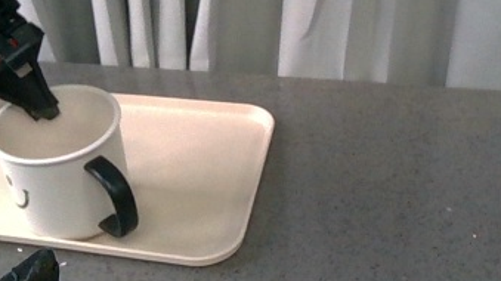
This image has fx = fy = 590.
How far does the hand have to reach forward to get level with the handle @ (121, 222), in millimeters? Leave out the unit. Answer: 264
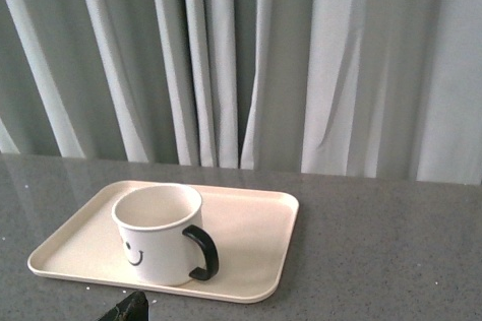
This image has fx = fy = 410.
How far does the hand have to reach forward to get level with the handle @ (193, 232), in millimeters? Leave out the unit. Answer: 276
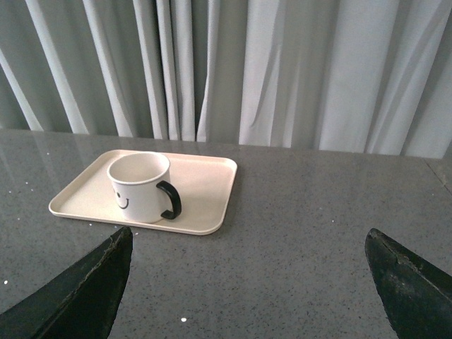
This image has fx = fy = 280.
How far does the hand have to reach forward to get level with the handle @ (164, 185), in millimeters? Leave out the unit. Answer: 276
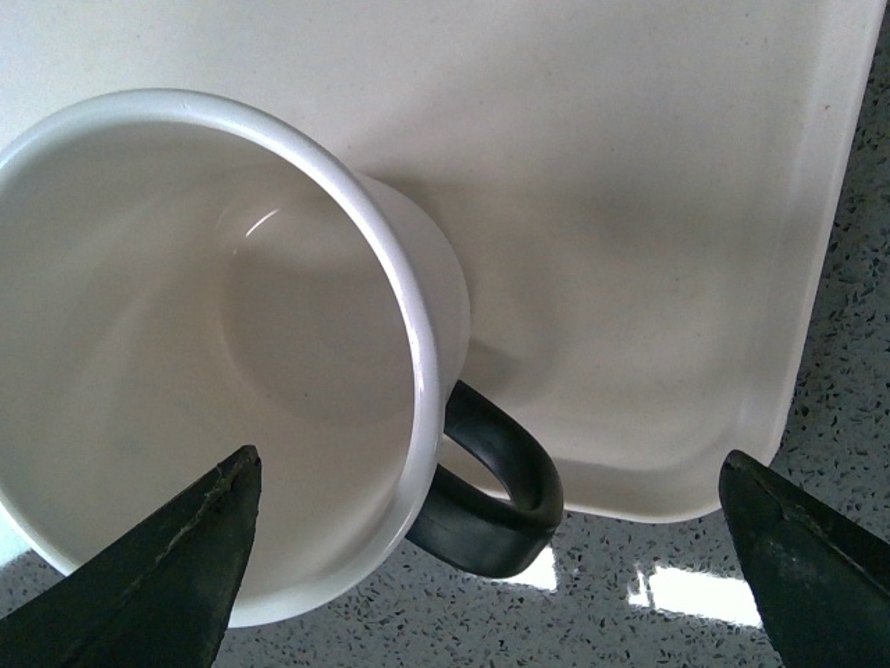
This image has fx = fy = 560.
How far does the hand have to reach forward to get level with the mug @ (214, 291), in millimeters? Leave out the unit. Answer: 85
